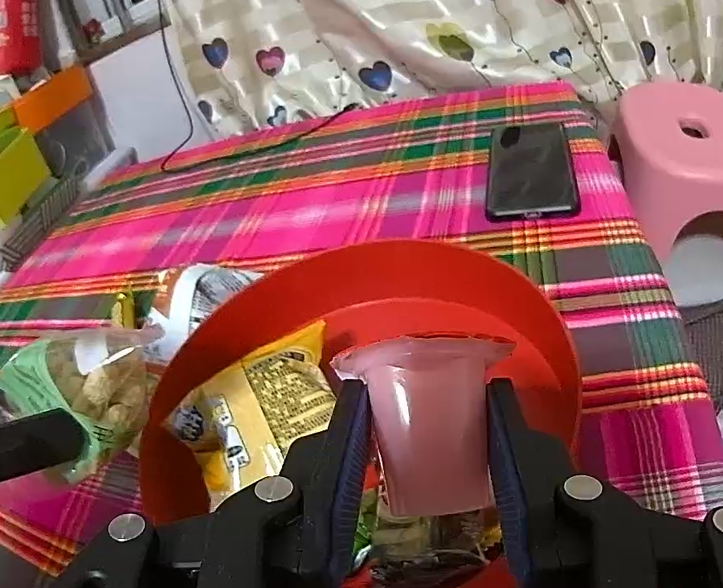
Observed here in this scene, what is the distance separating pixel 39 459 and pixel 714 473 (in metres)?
0.280

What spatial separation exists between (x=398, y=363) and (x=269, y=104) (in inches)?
28.03

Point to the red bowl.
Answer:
[546, 354]

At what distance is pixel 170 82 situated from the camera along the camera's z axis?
0.826m

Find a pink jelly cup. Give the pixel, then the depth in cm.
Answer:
(426, 434), 11.1 cm

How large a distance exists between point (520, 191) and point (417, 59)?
0.344m

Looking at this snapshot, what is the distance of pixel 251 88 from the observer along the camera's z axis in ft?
2.335

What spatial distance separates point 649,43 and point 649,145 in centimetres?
22.2

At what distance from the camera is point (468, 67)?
60.3cm

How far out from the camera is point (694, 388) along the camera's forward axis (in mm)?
213

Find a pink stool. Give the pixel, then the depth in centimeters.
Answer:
[699,169], 42.9 centimeters

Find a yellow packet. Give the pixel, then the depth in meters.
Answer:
(257,394), 0.222 meters

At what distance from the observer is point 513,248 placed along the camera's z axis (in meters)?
0.343

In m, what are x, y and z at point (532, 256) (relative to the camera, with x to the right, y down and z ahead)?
(0.119, -0.026, 0.330)

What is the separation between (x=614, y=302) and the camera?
0.276m

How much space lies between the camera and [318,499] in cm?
8.1

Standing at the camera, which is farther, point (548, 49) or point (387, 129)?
point (548, 49)

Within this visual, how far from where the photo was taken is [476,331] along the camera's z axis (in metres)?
0.285

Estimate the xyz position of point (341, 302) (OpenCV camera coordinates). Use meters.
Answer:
(-0.013, 0.006, 0.327)

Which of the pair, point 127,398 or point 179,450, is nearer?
point 127,398

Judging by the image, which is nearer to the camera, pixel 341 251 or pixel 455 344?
pixel 455 344
